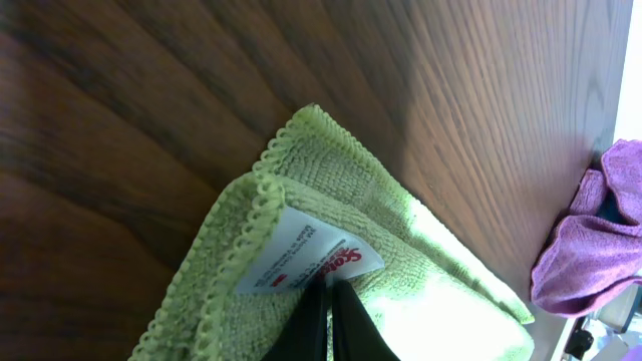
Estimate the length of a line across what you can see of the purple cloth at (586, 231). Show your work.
Actual size: about 17.9 cm
Opposite edges: (586, 172), (586, 313)
Size in the image = 313 - 172 = 141 px
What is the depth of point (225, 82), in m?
0.06
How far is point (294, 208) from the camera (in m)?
0.07
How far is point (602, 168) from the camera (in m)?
0.38
